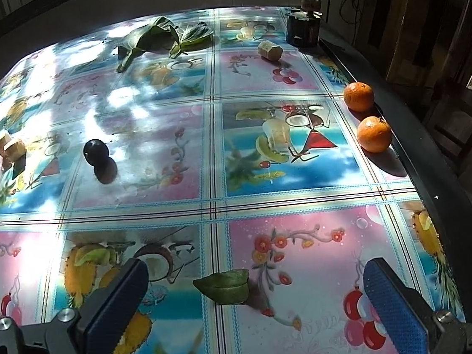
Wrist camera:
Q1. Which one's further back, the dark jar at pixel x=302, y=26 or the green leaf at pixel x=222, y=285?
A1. The dark jar.

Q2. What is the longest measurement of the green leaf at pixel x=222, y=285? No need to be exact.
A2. Approx. 0.03 m.

